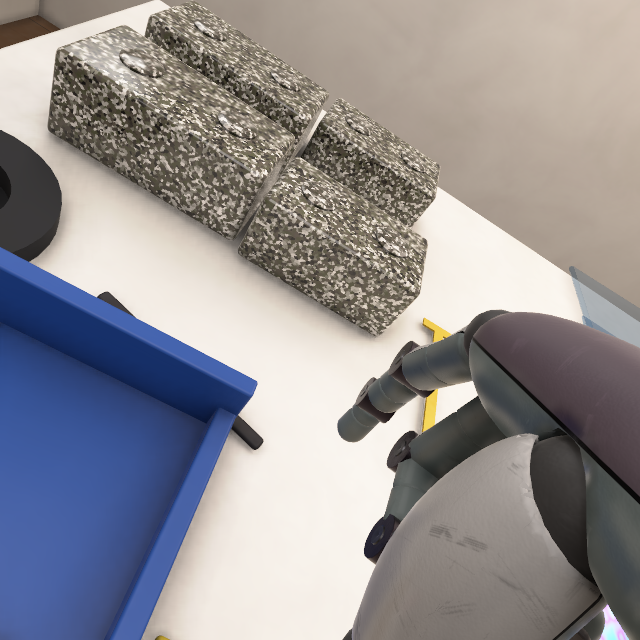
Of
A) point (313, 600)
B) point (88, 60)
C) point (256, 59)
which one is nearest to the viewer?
point (313, 600)

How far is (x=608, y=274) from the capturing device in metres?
2.156

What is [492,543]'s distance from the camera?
0.244 ft

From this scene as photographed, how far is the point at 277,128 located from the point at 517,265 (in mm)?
611

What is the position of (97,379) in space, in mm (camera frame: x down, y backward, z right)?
(51, -423, -192)

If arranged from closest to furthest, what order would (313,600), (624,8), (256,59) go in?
(313,600)
(256,59)
(624,8)

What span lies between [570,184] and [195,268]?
6.066 ft

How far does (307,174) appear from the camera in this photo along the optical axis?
25.01 inches

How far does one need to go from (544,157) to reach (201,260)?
175.8cm

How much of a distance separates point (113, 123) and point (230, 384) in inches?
14.31

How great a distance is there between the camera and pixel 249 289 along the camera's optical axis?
603mm

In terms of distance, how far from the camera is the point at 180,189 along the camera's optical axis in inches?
23.66

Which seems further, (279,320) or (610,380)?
(279,320)

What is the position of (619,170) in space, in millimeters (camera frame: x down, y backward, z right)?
(-571, -1877, 1143)

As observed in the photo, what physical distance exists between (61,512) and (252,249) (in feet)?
1.181

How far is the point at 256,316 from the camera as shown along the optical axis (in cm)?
58.2

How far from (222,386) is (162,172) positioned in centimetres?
31.9

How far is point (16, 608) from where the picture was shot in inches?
12.16

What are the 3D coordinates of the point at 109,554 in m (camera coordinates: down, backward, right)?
(0.167, -0.350, -0.150)

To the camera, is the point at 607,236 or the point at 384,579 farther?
the point at 607,236

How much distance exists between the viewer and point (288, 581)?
0.416 metres

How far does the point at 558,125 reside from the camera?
6.006 ft

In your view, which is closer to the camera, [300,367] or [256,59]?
[300,367]
